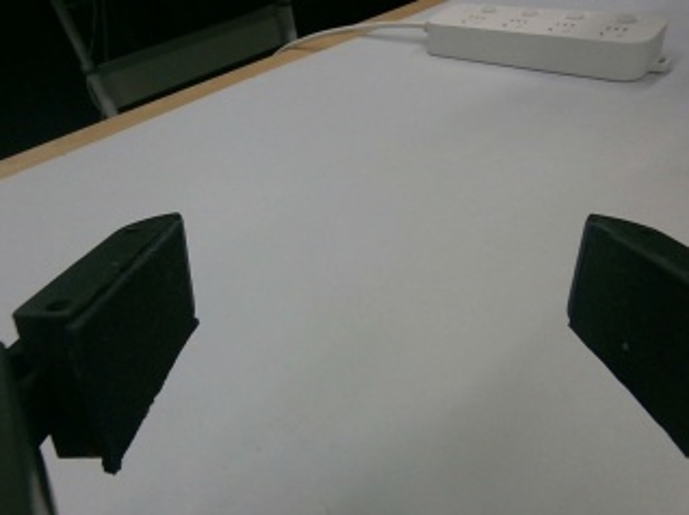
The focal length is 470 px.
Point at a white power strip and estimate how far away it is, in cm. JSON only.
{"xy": [592, 44], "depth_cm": 37.8}
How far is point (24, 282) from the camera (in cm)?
29.5
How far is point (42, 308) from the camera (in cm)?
6.6
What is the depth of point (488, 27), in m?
0.430
